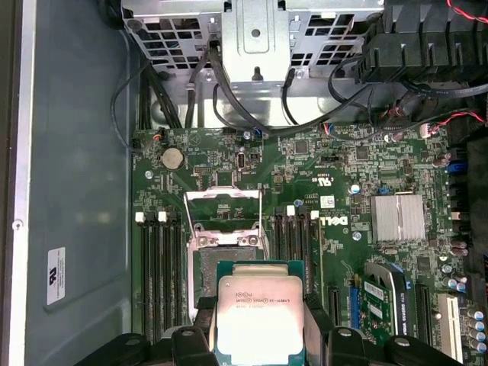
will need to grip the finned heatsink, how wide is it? 4.7cm
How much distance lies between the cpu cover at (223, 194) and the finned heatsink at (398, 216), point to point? 16.2cm
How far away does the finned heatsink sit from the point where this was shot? 27.5cm
